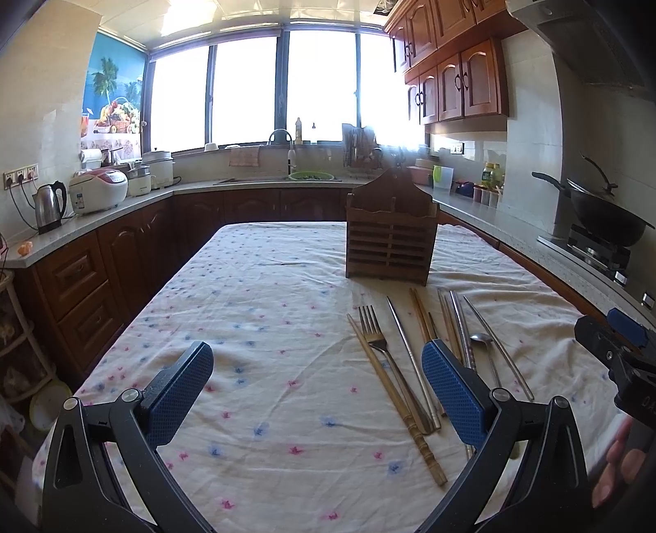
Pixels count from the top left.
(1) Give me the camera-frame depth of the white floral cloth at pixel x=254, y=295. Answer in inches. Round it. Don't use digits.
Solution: fifteen inches
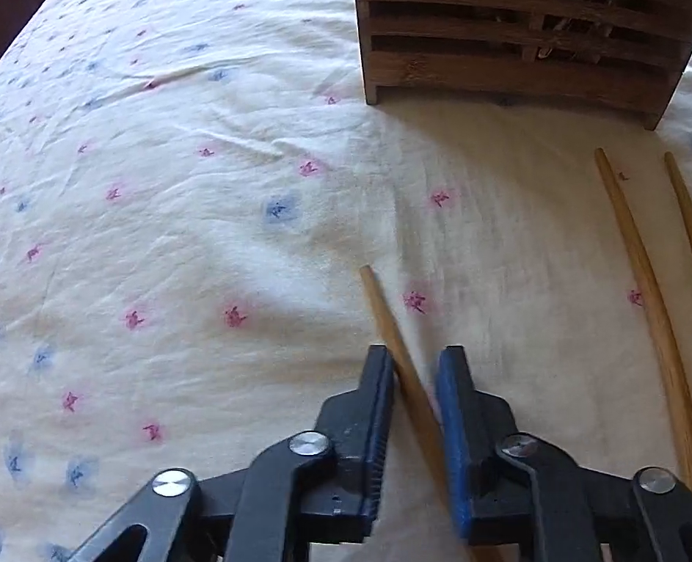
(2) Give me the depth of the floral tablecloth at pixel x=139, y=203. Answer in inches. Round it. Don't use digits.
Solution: seven inches
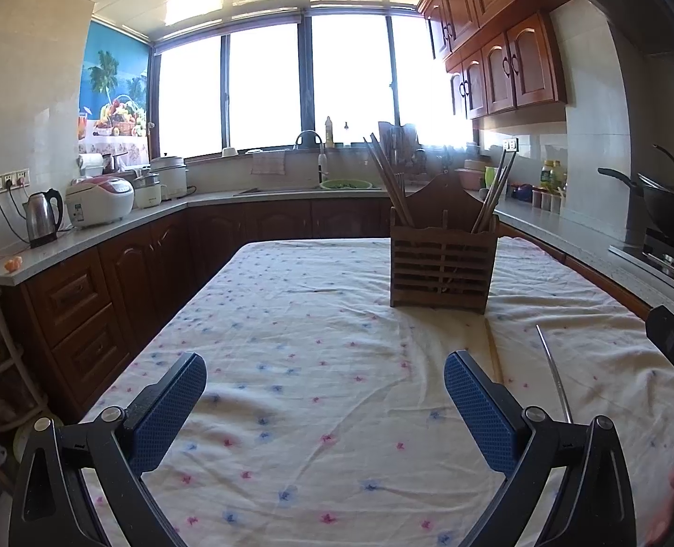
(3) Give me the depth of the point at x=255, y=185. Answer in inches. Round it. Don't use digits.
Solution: eighty inches
